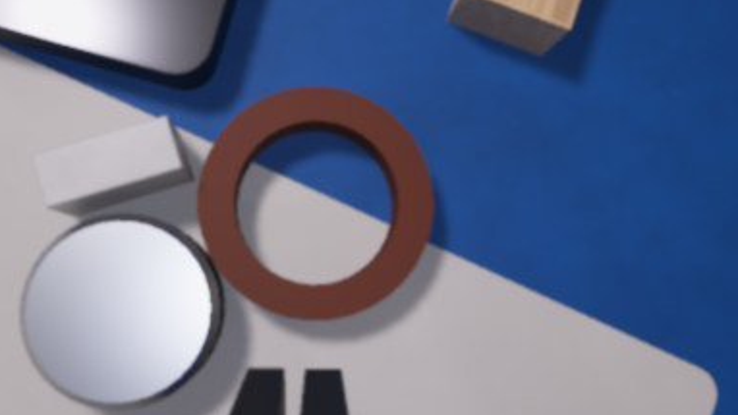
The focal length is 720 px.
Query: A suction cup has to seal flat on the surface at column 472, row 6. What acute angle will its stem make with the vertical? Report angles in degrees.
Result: 90°
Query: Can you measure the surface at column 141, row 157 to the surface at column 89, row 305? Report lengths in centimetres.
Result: 6.7 cm
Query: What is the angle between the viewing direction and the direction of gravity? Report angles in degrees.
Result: 9°
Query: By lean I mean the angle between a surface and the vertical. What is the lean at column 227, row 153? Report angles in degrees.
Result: 90°
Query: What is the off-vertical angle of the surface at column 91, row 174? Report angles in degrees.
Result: 90°
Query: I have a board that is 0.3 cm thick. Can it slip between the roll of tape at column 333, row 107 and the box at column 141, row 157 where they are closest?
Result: yep
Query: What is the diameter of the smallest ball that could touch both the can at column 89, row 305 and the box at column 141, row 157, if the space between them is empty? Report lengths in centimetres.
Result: 0.8 cm
